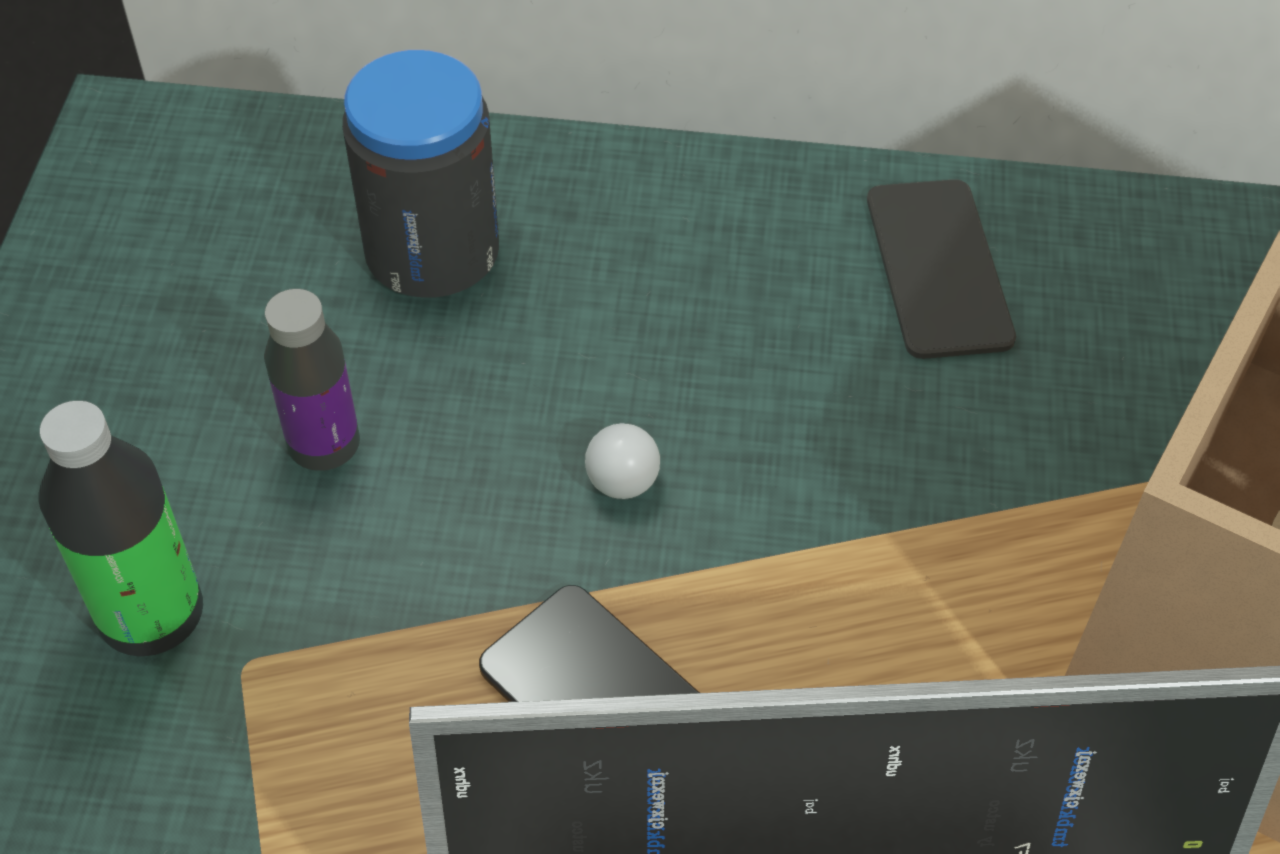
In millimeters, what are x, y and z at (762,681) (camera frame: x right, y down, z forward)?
(66, 137, 954)

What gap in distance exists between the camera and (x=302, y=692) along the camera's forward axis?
0.948 metres

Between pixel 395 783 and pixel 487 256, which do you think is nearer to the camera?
pixel 395 783

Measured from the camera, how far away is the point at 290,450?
40.52 inches

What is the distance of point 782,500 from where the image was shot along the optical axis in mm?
1024

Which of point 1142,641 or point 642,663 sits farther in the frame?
point 642,663

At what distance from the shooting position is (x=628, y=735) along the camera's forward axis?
2.301 ft

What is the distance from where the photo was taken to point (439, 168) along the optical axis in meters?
1.016

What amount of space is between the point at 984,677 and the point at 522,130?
491 millimetres

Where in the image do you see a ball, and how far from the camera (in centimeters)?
(622, 461), 99.1 centimeters

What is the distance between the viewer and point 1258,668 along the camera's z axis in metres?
0.707

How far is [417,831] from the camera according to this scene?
902mm

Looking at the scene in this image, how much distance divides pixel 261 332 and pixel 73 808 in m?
0.319

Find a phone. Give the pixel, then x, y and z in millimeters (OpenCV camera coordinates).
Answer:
(940,269), at (189, -99, 1118)

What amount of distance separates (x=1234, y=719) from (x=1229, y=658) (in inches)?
4.07

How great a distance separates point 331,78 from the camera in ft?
4.472

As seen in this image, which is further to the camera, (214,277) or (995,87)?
(995,87)

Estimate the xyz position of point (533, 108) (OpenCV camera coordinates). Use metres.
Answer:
(-0.082, -0.245, 1.363)

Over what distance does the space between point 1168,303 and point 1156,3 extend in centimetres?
23.5
